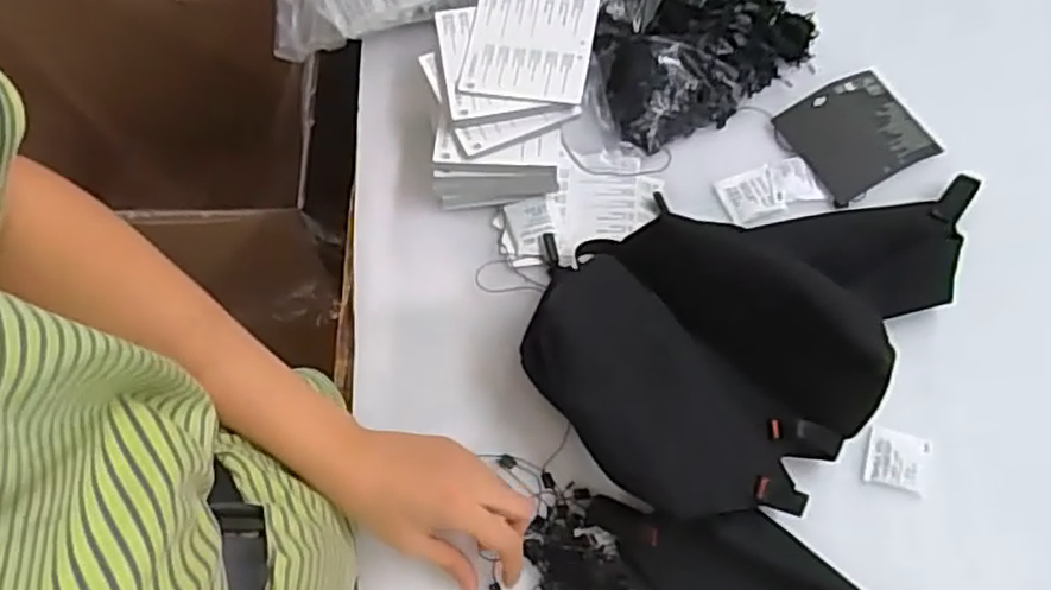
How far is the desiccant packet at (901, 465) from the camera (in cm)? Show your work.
Edge pixels: (865, 453), (928, 469)
True size ≈ 4.4 cm
Size in the image = √((928 - 865)² + (469 - 453)²) = 65 px
Focal length ≈ 790 px
Depth = focal length × true size / size in the image = 790 × 4.4 / 65 = 53.5 cm
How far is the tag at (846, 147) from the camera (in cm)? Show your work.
Edge pixels: (771, 120), (942, 150)
True size ≈ 13.1 cm
Size in the image = √((942 - 771)² + (150 - 120)²) = 174 px
Depth = focal length × true size / size in the image = 790 × 13.1 / 174 = 59.5 cm
